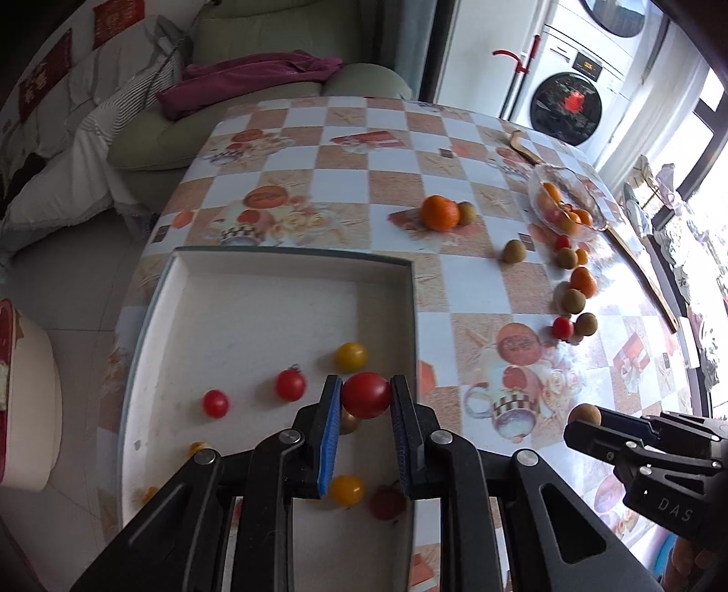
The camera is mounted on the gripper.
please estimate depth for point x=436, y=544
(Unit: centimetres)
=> 14.9 centimetres.
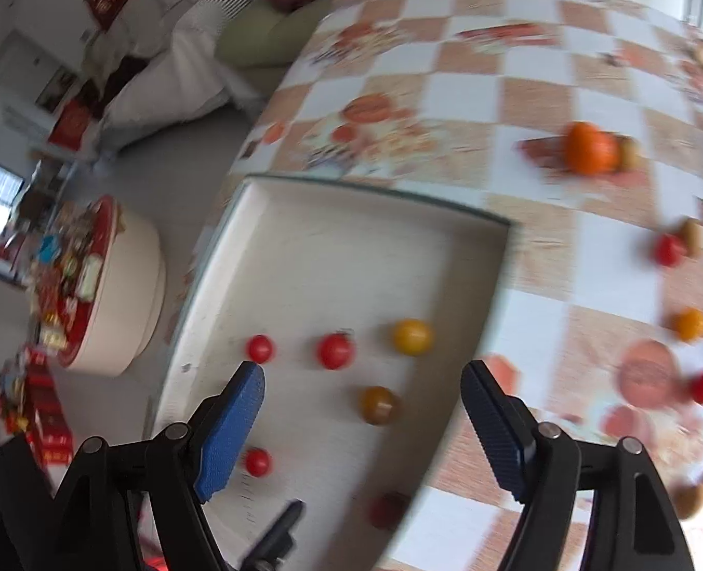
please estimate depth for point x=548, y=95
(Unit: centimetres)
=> 19.0 centimetres.
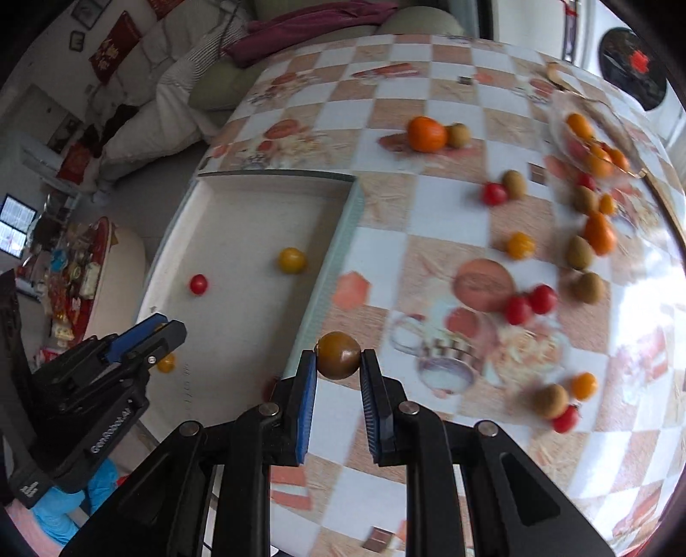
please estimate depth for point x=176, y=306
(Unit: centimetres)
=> 25.6 centimetres.
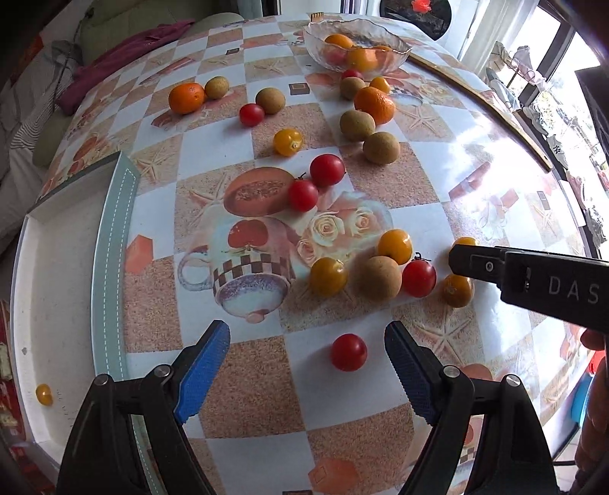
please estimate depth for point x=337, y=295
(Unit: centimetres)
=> 13.6 centimetres.
